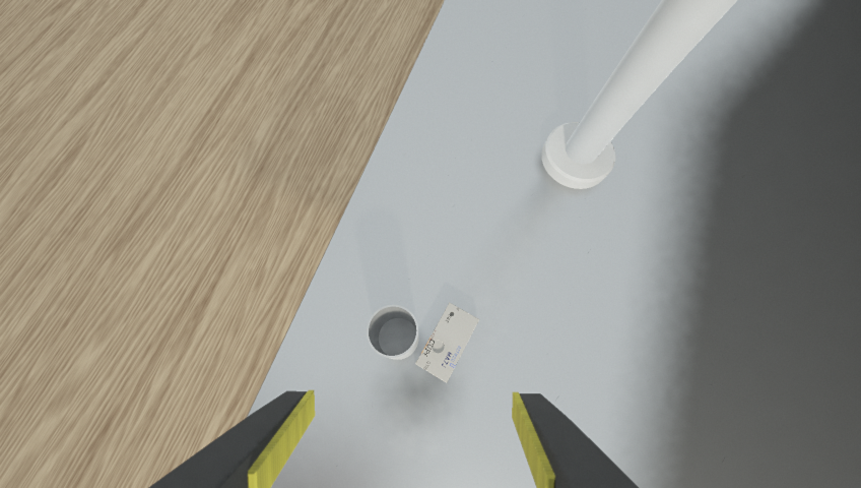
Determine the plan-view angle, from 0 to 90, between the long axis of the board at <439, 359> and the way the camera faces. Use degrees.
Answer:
26
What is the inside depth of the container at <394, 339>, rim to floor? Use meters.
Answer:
0.077
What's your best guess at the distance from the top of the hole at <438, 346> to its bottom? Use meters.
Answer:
0.003
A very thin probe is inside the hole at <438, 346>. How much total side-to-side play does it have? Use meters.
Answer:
0.013
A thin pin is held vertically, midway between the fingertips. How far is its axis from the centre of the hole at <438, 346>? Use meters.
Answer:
0.039
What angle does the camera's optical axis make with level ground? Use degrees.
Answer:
71
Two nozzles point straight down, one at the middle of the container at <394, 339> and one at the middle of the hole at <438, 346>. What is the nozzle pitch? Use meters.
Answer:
0.044
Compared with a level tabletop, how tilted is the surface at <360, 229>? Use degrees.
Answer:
0
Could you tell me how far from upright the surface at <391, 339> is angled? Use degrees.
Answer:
90
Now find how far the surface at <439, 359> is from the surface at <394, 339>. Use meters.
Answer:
0.055
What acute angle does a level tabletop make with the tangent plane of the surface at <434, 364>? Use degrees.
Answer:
0
